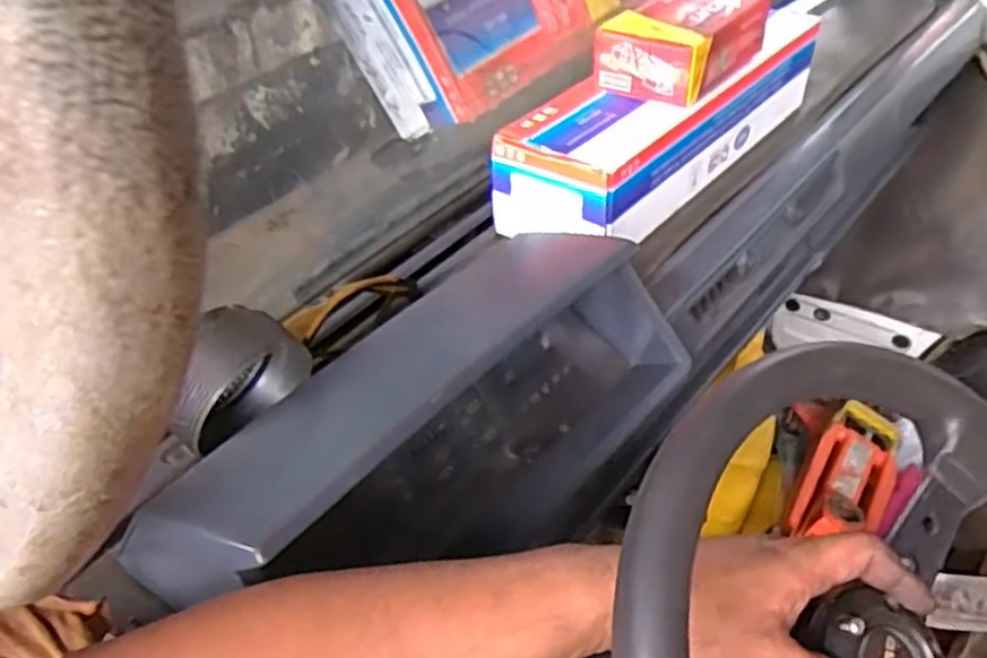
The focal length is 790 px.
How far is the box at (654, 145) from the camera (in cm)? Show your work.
Endpoints: (492, 203), (806, 87)
Actual span ~ 32.5 cm
Span in the image = sqrt((806 - 492)**2 + (203 - 87)**2) = 335 px
Distance = focal length * actual span / span in the image = 790 * 32.5 / 335 = 76.6 cm
